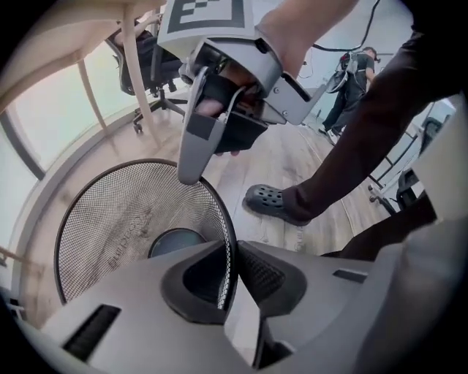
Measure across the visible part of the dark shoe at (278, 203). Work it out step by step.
Real span ~ 9.2 cm
Endpoints: (274, 216), (282, 192)
Span in the image = sqrt((282 - 274)**2 + (216 - 192)**2) = 25 px
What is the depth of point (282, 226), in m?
0.385
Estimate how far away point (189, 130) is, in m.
0.075
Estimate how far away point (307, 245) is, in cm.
34.2
